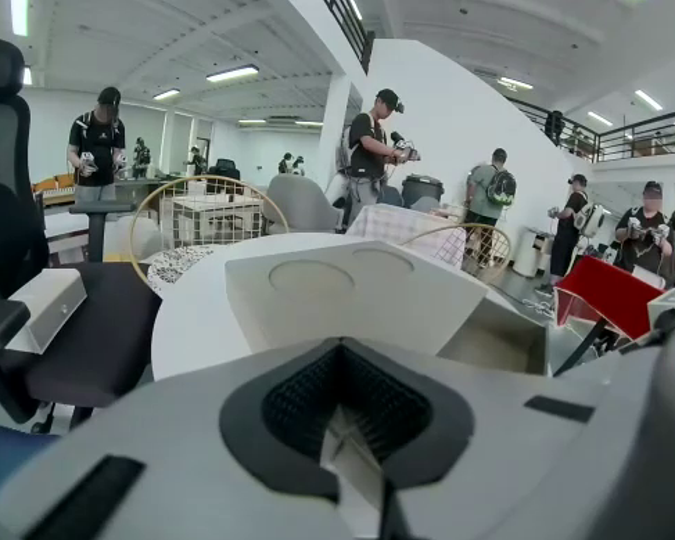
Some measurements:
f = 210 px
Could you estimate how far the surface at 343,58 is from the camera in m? I'd say 1.93m.
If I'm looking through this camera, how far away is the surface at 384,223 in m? The camera is 1.20m from the surface at 384,223.
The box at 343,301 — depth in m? It's about 0.17m away.
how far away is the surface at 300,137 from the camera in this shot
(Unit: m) It's roughly 4.42m from the lens.
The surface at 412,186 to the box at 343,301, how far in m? I'd say 2.88m.
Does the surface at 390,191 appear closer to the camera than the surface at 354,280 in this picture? No
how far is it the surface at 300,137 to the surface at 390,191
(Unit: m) Roughly 3.42m.
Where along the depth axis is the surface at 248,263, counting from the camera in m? Looks like 0.20m.
